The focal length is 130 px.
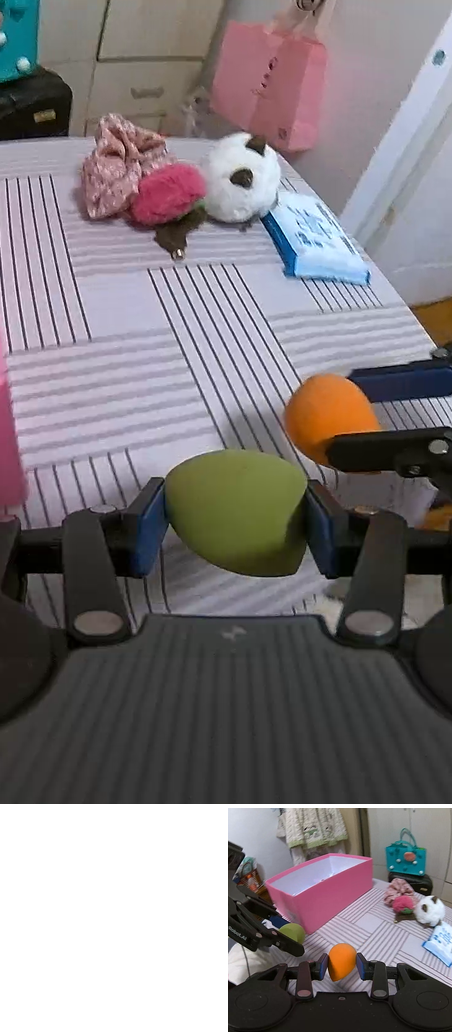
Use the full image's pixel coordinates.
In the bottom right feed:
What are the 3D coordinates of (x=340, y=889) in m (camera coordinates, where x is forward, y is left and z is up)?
(0.314, 0.000, 0.076)

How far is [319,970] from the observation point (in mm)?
97

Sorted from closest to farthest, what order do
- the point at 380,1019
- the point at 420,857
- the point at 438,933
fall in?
the point at 380,1019
the point at 438,933
the point at 420,857

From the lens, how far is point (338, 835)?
0.989 m

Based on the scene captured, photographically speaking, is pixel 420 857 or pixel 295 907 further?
pixel 420 857

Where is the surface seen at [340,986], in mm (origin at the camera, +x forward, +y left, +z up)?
(203, 0, -117)

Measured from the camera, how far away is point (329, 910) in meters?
0.319

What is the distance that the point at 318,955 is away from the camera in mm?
254

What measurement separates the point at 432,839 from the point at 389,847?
397 millimetres

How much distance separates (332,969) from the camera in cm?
13.7

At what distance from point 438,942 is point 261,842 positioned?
5.419 ft

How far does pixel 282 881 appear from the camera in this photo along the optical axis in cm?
38.5

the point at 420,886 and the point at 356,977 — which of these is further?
the point at 420,886

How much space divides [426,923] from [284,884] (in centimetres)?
43.8

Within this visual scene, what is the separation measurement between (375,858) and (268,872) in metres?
1.188

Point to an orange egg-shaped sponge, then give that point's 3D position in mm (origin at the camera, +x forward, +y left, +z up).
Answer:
(342, 961), at (137, -3, -46)

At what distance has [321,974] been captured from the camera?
97 millimetres

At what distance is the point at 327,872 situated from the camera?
51.7 centimetres
